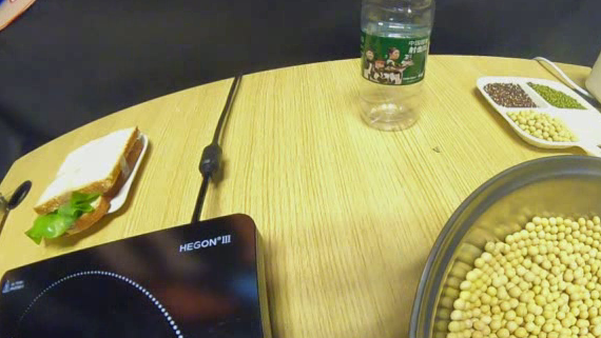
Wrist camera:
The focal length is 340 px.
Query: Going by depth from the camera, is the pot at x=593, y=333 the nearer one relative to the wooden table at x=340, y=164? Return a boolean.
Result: true
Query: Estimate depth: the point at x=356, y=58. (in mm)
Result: Estimated at 506 mm.
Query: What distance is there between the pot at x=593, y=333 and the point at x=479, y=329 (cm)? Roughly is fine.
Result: 8 cm
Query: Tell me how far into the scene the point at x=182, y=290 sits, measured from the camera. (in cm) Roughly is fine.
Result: That's 17 cm.
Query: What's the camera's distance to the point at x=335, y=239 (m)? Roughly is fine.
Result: Looks like 0.24 m.
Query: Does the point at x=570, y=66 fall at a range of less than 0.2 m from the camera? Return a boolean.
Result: false
